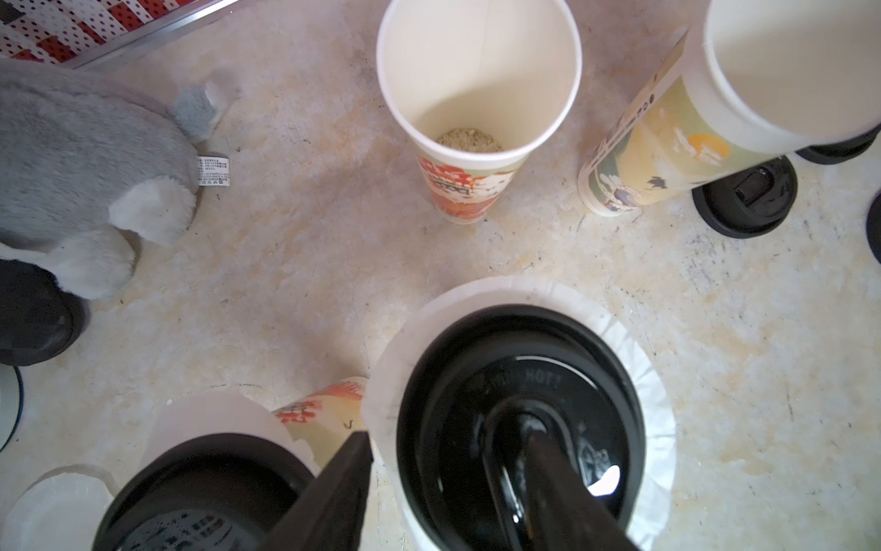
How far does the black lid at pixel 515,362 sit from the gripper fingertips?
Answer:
about 3.3 centimeters
